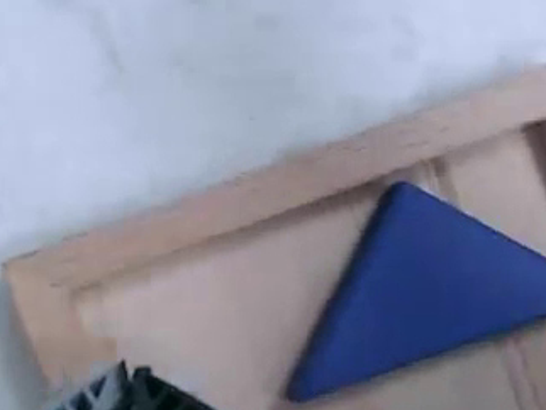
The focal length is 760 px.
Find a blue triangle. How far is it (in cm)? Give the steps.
Location: (426, 290)
Edge pixels: (390, 186), (446, 353)
Span in pixels = sqrt((446 - 390)^2 + (353 - 186)^2) = 176 px
Actual span: about 3.4 cm
Depth = focal length * actual span / span in pixels = 760 * 3.4 / 176 = 14.7 cm
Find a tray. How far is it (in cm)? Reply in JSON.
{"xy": [309, 171], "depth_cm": 15.0}
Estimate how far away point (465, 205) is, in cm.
15.6
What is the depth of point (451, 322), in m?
0.149
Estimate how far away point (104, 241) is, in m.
0.145
